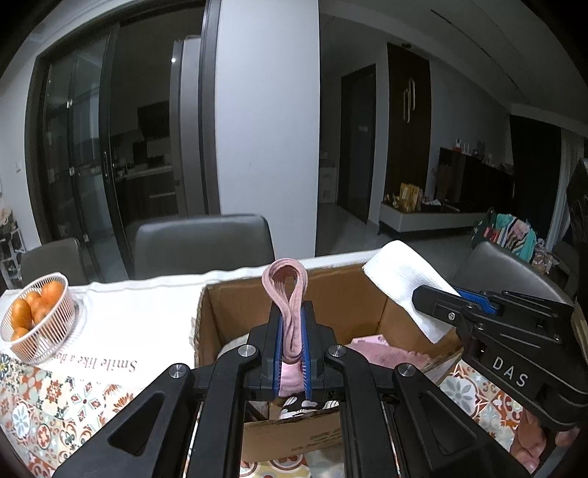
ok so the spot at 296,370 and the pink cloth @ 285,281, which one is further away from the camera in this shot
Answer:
the spot at 296,370
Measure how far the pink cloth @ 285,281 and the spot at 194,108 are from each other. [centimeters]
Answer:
approx. 134.9 cm
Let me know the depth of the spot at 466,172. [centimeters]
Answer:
approx. 222.5 cm
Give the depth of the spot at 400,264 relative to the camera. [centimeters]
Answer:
approx. 14.6 cm
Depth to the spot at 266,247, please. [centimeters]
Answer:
approx. 53.7 cm
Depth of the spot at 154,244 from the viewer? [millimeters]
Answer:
approx. 490 mm
